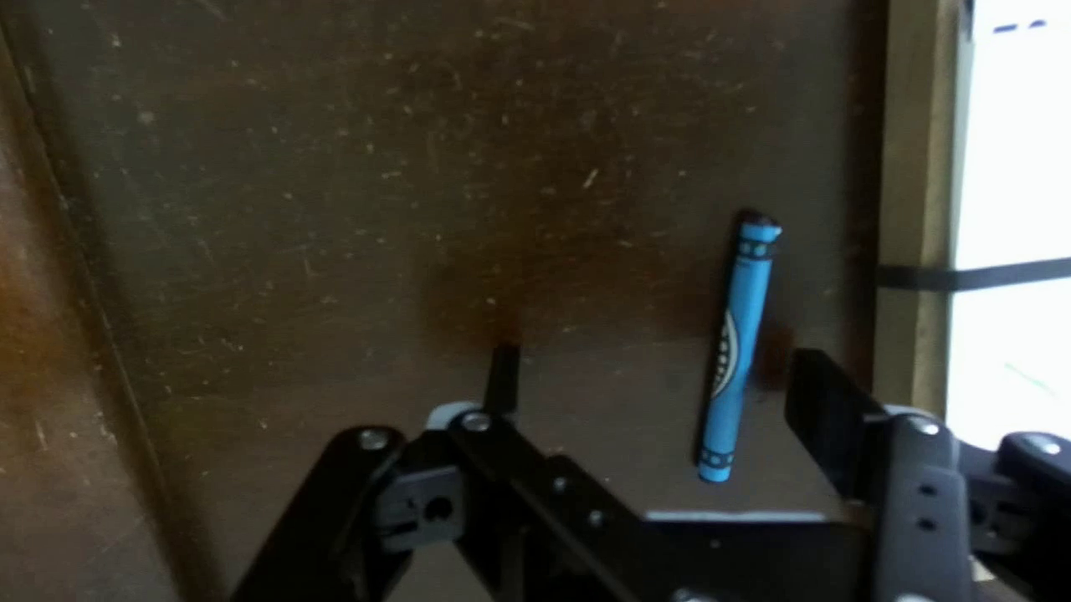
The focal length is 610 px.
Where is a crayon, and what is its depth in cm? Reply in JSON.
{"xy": [736, 351], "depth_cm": 16.2}
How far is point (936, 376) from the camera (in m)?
0.149
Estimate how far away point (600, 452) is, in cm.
17.3
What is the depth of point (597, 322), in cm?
16.1
